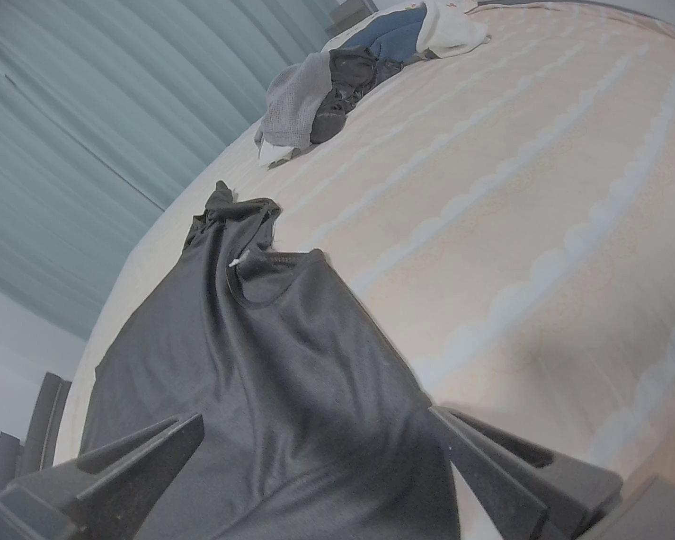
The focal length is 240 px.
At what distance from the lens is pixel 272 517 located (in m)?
0.09

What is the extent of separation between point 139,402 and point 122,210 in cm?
168.6

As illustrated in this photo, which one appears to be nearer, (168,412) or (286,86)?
(168,412)

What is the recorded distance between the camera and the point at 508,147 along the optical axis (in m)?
0.17

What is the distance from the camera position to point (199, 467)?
130 mm

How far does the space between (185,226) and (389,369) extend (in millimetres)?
650

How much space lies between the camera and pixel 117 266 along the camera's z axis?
1.45 meters

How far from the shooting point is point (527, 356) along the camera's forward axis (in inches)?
3.61

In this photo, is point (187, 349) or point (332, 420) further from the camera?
point (187, 349)

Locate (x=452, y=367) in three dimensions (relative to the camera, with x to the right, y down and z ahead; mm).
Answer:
(56, 45, 107)

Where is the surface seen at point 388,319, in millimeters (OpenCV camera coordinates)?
(30, 29, 141)

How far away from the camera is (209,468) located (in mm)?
127

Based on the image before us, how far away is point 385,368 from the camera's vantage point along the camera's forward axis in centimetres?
11.6

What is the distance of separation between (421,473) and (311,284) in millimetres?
139

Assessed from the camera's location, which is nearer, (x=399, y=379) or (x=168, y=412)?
(x=399, y=379)

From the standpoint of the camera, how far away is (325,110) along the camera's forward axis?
35.2 centimetres

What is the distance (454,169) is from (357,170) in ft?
0.35

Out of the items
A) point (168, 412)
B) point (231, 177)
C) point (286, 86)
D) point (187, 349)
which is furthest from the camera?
point (231, 177)

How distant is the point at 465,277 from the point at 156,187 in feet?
5.80

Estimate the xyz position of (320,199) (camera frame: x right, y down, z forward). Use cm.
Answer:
(-1.7, -7.6, 26.3)

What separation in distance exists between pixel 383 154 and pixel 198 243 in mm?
322

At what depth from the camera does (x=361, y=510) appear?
0.258ft

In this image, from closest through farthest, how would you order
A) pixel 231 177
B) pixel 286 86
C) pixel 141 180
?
pixel 286 86
pixel 231 177
pixel 141 180
